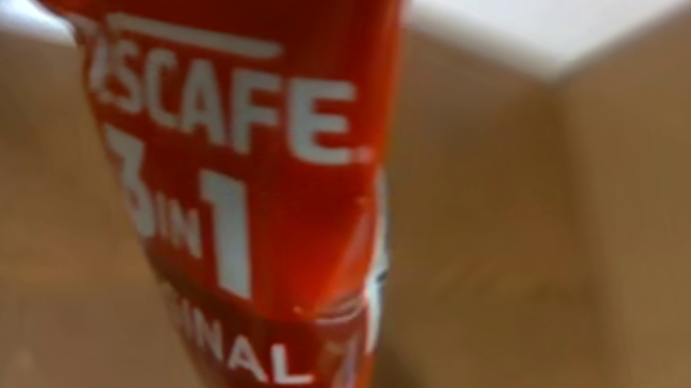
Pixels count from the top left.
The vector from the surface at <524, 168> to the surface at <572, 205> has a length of 11.8 centimetres.
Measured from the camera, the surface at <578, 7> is 89.7 centimetres away.
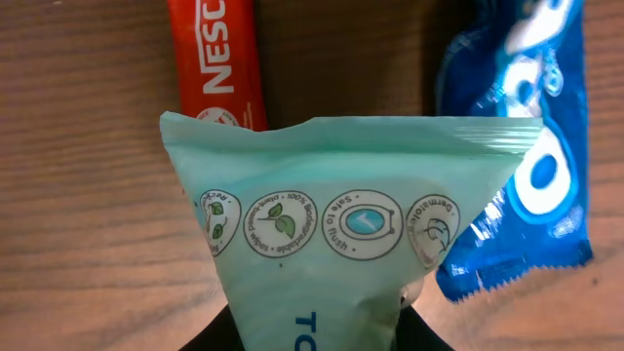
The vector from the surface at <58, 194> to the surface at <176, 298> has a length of 6.2 centimetres.
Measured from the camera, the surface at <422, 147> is 7.1 centimetres away.
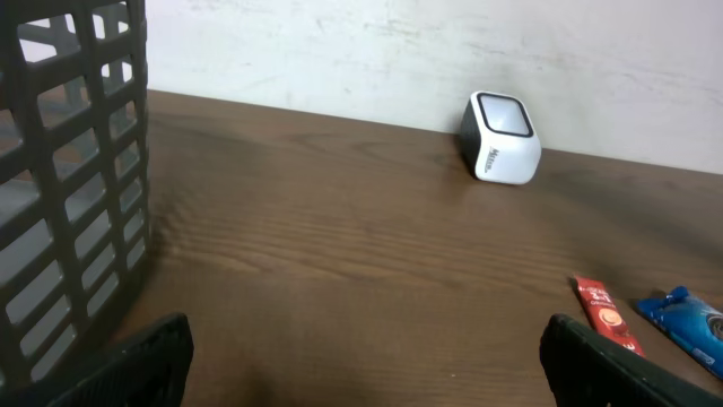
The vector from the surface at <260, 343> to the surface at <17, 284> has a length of 14.6 centimetres.
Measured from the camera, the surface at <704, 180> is 66.0 centimetres away.
